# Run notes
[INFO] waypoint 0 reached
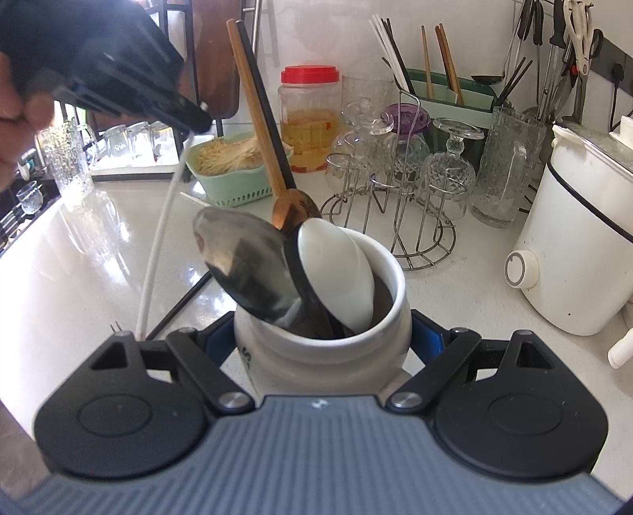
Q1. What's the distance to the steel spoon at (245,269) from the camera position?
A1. 0.087 metres

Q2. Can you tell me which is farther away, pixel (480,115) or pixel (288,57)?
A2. pixel (288,57)

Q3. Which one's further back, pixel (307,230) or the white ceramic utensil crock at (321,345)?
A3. pixel (307,230)

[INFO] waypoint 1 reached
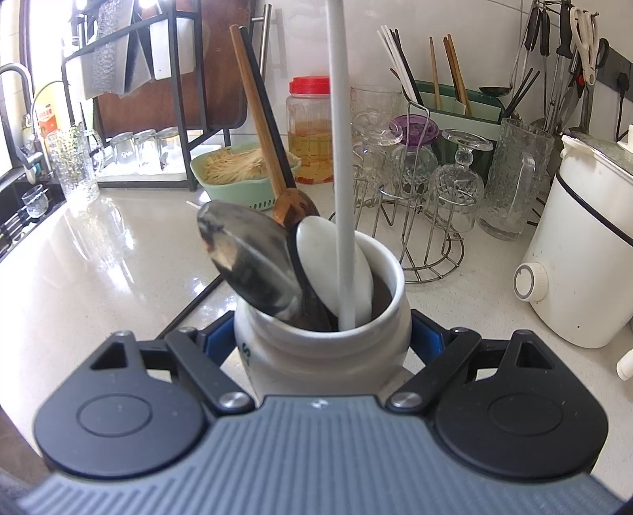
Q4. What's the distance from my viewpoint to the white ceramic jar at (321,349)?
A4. 0.084 metres

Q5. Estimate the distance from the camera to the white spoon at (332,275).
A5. 0.099 metres

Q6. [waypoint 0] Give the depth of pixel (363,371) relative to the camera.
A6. 0.088 metres

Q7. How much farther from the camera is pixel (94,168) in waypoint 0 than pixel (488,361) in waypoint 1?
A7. 0.392 metres

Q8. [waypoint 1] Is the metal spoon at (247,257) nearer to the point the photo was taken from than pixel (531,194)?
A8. yes

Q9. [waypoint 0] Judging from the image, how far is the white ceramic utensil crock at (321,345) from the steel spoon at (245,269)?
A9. 0.032 metres

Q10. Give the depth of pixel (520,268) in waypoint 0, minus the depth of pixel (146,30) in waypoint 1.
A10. -0.055 metres

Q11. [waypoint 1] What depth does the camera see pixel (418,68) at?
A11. 0.415 metres

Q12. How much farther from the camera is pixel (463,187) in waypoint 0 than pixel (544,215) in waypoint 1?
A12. 0.058 metres

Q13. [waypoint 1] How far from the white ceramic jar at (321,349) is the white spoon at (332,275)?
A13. 0.026 metres

